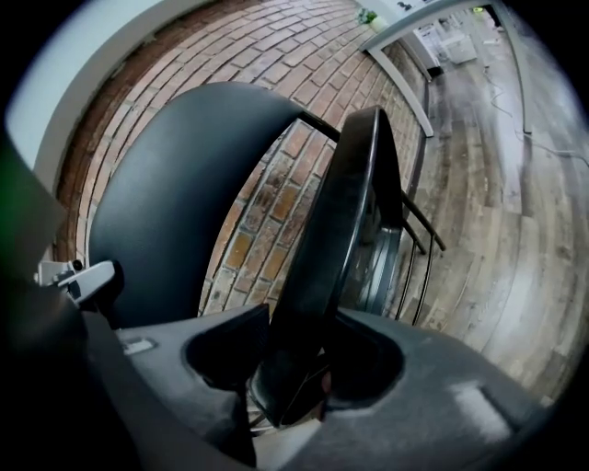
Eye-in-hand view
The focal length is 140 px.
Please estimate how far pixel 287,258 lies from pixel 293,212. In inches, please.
~6 inches.
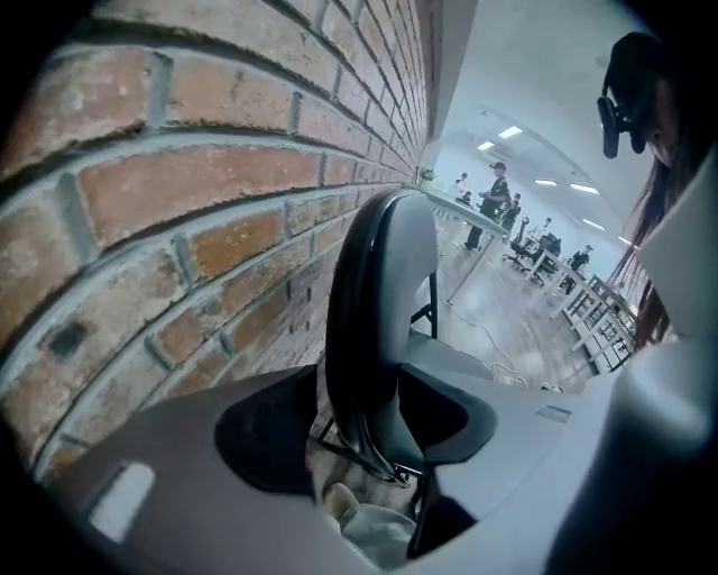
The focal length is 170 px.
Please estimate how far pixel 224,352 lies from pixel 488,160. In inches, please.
~228 inches.
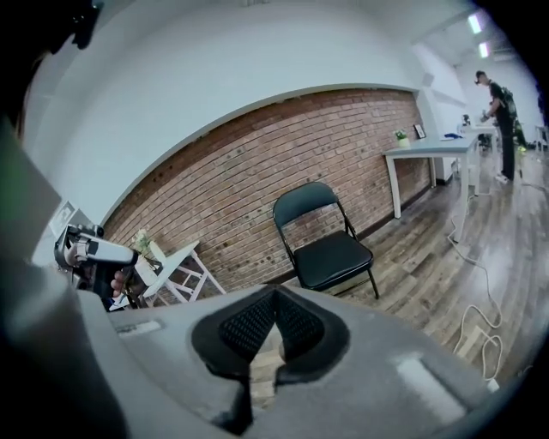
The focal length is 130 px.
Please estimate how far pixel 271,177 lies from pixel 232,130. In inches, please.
~18 inches.
